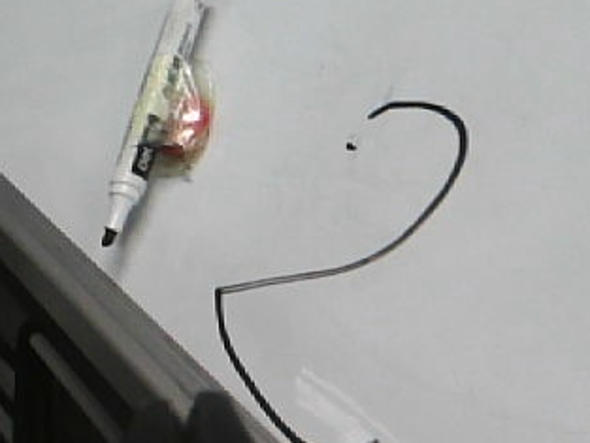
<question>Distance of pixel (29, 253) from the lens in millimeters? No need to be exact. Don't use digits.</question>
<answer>Four hundred fourteen millimetres.</answer>
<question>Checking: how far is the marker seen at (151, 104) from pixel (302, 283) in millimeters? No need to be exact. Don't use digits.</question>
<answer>One hundred six millimetres.</answer>
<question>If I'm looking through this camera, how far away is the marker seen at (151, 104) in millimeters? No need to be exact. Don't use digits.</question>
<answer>Three hundred seventy-eight millimetres.</answer>
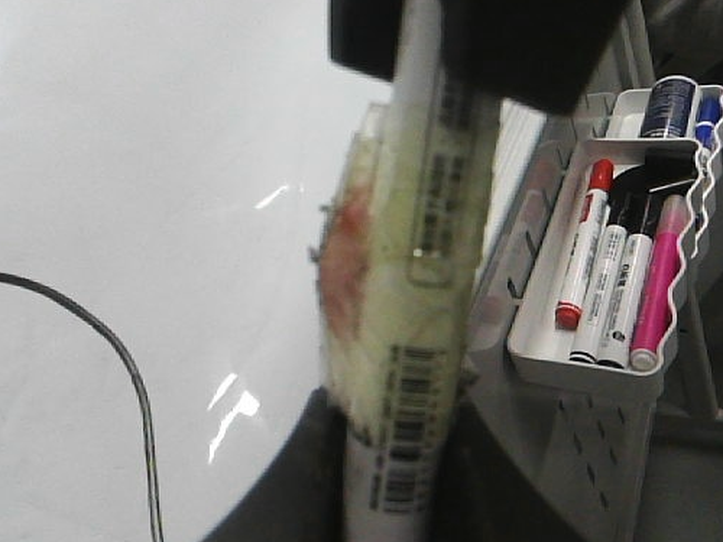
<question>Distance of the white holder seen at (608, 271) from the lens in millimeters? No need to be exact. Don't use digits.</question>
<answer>Four hundred thirty-three millimetres.</answer>
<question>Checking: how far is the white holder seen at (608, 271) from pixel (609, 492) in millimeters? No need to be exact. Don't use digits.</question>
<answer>Two hundred fifty millimetres.</answer>
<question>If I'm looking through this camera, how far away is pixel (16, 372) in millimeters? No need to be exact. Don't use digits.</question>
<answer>Two hundred three millimetres.</answer>
